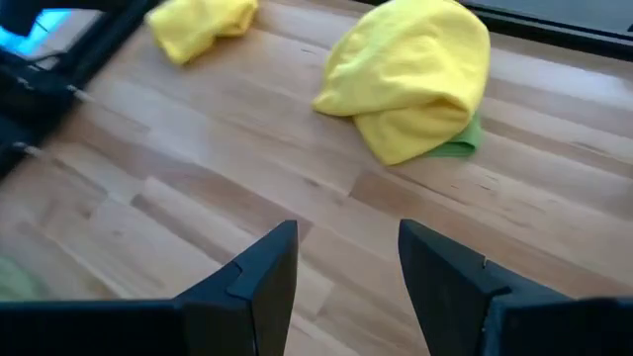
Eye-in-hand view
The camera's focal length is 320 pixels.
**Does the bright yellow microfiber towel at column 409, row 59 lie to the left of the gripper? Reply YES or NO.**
NO

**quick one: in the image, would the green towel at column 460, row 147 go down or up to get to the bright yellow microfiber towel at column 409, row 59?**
up

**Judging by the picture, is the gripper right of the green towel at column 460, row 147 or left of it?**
left

